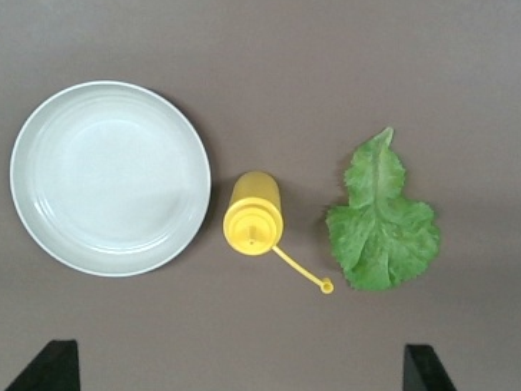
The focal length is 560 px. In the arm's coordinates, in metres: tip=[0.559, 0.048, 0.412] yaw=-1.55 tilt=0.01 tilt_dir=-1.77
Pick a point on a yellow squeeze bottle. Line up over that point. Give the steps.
Yellow squeeze bottle: at (254, 212)
Where the gripper would land: (262, 165)
Gap right in the picture ≈ -0.005 m
Gap up in the picture ≈ -0.017 m
Picture right, in the arm's axes = (cos(yaw), sin(yaw)) = (cos(-1.55), sin(-1.55)) = (0.021, -1.000)
Picture up, in the arm's axes = (-sin(yaw), cos(yaw)) = (1.000, 0.021)
Move = gap right · picture right + gap up · picture up = -0.005 · (0.021, -1.000) + (-0.017) · (1.000, 0.021) = (-0.017, 0.005) m
New position = tip + move = (0.559, 0.048) + (-0.017, 0.005) = (0.542, 0.053) m
Length of the move = √((-0.017)² + 0.005²) = 0.018 m
Lined up before the move (within 0.02 m)? 0.018 < 0.02, so yes
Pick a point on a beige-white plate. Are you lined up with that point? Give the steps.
Beige-white plate: at (110, 176)
Where the gripper would land: (262, 165)
Gap right in the picture ≈ -0.155 m
Gap up in the picture ≈ -0.008 m
Picture right, in the arm's axes = (cos(yaw), sin(yaw)) = (cos(-1.55), sin(-1.55)) = (0.021, -1.000)
Picture up, in the arm's axes = (-sin(yaw), cos(yaw)) = (1.000, 0.021)
Move = gap right · picture right + gap up · picture up = -0.155 · (0.021, -1.000) + (-0.008) · (1.000, 0.021) = (-0.011, 0.155) m
New position = tip + move = (0.559, 0.048) + (-0.011, 0.155) = (0.548, 0.203) m
Length of the move = √((-0.011)² + 0.155²) = 0.155 m
Lined up (within 0.02 m)? 0.155 ≥ 0.02, so no
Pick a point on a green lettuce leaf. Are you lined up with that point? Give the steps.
Green lettuce leaf: at (382, 225)
Where the gripper would land: (262, 165)
Gap right in the picture ≈ 0.124 m
Gap up in the picture ≈ -0.064 m
Picture right, in the arm's axes = (cos(yaw), sin(yaw)) = (cos(-1.55), sin(-1.55)) = (0.021, -1.000)
Picture up, in the arm's axes = (-sin(yaw), cos(yaw)) = (1.000, 0.021)
Move = gap right · picture right + gap up · picture up = 0.124 · (0.021, -1.000) + (-0.064) · (1.000, 0.021) = (-0.061, -0.125) m
New position = tip + move = (0.559, 0.048) + (-0.061, -0.125) = (0.498, -0.077) m
Length of the move = √((-0.061)² + (-0.125)²) = 0.139 m
Lined up (within 0.02 m)? 0.139 ≥ 0.02, so no
